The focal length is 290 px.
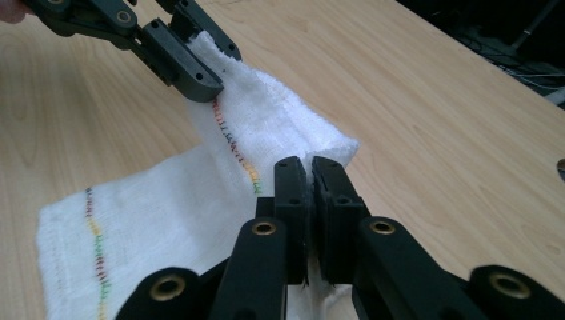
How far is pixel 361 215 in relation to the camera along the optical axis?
75 mm

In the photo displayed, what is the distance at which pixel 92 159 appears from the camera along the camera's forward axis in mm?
209

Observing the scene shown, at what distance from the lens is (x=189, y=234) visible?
18.4 centimetres

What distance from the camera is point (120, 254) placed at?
0.567ft

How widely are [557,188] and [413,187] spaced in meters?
0.14

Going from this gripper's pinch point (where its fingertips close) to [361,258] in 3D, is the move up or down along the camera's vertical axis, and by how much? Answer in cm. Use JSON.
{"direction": "down", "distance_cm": 1.7}

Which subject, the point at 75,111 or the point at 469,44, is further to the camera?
the point at 469,44

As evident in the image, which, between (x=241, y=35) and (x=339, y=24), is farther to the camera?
(x=339, y=24)

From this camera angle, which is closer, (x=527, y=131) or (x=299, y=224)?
(x=299, y=224)

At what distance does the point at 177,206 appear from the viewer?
0.640 ft

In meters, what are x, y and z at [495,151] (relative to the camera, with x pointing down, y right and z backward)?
(-0.008, 0.198, -0.267)

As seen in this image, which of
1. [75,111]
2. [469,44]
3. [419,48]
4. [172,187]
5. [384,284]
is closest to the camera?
[384,284]

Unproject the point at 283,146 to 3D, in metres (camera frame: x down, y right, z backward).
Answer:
(-0.005, 0.000, -0.109)

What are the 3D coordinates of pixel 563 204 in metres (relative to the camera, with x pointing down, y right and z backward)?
(0.037, 0.233, -0.239)

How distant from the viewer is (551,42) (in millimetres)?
1590

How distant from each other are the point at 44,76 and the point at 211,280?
0.944 feet

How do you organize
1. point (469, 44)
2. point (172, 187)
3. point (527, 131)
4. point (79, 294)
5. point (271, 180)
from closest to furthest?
point (271, 180) < point (79, 294) < point (172, 187) < point (527, 131) < point (469, 44)

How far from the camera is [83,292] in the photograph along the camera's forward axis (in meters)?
0.16

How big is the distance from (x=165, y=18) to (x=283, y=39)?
0.14m

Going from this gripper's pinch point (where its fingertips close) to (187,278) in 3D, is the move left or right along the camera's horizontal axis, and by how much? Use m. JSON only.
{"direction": "left", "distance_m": 0.028}

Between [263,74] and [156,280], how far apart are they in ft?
0.32

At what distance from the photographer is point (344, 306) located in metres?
0.17

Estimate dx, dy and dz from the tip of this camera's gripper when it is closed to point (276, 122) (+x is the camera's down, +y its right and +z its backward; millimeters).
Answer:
(-22, -11, -4)

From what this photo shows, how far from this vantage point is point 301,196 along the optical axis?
0.08m

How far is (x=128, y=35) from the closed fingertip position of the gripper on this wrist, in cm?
9.4

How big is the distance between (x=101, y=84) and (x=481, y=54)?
201.5 cm

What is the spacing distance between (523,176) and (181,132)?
0.30 meters
